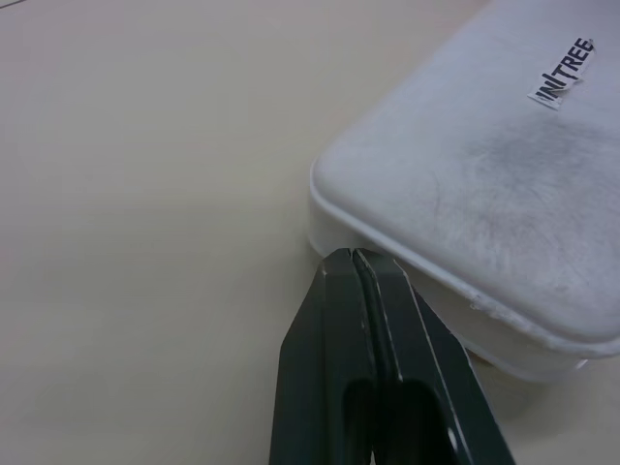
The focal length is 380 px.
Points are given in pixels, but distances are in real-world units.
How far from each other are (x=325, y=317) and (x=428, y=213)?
0.04 m

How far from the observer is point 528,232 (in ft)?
0.29

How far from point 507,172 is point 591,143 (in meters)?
0.03

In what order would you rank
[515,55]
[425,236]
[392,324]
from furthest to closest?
[515,55], [425,236], [392,324]

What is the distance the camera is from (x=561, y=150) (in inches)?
4.18

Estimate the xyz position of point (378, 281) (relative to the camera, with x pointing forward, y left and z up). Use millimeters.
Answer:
(72, -13, -9)

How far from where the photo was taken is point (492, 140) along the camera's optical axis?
0.352 ft

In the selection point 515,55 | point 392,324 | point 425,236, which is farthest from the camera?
point 515,55

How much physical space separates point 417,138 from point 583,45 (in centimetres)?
9.1

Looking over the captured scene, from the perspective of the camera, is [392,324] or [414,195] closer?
[392,324]

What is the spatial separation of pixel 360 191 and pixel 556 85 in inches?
3.28

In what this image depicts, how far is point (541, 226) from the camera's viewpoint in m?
0.09

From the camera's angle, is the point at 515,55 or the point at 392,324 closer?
the point at 392,324

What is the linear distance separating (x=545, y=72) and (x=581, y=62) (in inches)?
0.70

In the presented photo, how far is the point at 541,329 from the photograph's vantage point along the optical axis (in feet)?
0.26

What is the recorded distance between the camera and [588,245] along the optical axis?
0.284 feet

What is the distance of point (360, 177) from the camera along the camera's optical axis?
9.9 cm

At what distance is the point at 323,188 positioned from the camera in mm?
100

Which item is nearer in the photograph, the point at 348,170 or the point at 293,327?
the point at 293,327

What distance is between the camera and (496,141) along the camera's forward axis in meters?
0.11

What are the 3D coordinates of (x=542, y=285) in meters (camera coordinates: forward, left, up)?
(0.080, -0.049, -0.011)

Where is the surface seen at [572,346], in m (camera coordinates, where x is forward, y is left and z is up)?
(0.077, -0.053, -0.023)
